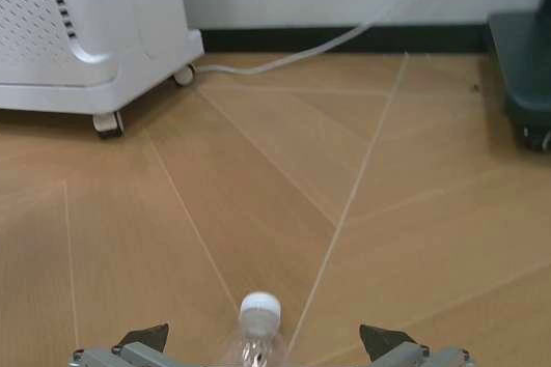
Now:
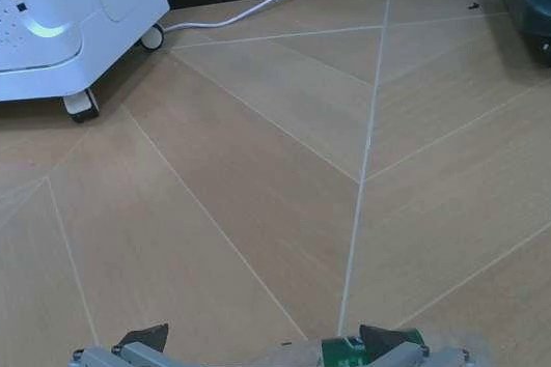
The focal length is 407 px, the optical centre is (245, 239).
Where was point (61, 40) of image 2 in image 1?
[100, 67]
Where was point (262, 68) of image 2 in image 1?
[275, 115]
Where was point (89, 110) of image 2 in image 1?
[115, 130]
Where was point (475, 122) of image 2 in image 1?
[453, 188]
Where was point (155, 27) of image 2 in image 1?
[188, 66]
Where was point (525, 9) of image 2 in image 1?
[505, 97]
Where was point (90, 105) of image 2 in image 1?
[116, 125]
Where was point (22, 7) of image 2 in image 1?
[72, 35]
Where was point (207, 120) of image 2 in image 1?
[216, 153]
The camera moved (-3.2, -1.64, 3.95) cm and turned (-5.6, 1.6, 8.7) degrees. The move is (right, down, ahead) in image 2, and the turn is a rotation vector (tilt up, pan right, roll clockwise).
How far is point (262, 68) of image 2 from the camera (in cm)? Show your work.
In image 1: (275, 115)
Lens distortion: small
Without the rotation = (275, 115) rotated by (5.6, -1.6, -8.7) degrees = (242, 68)
Parallax in x = 242 − 262 = -20 px
Pixels from centre = 242 − 245 = -3 px
Depth = (focal length × move right − pixels from centre × move ahead) / parallax = (407 × (-3.2) − (-3) × 3.95) / (-20) = (-1302.4 − (-11.85)) / (-20) = -1290.55 / (-20) = 64.5 cm
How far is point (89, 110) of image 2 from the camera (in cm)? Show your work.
In image 1: (115, 130)
Lens distortion: small
Without the rotation = (115, 130) rotated by (5.6, -1.6, -8.7) degrees = (80, 108)
Parallax in x = 80 − 89 = -9 px, too small to triangulate
Depth ≈ 60.9 cm
